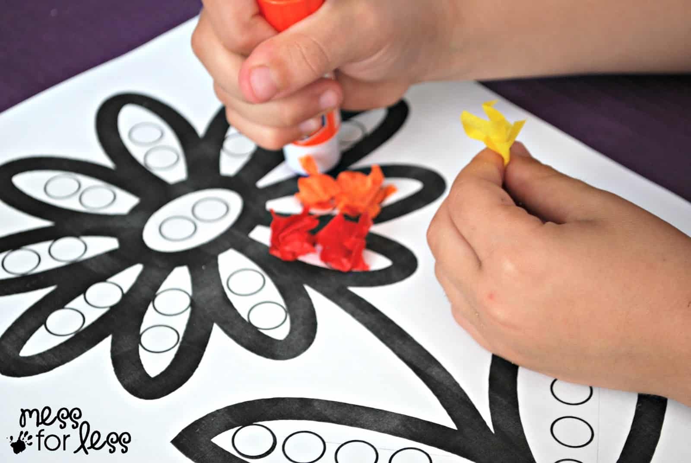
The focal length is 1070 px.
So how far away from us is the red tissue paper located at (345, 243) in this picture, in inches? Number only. 18.8
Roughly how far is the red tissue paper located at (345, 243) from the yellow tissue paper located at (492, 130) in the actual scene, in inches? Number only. 3.3
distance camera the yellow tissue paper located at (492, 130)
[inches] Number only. 17.5
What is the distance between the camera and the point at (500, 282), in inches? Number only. 16.4
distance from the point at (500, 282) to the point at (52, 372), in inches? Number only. 7.4
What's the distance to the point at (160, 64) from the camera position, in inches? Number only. 22.4
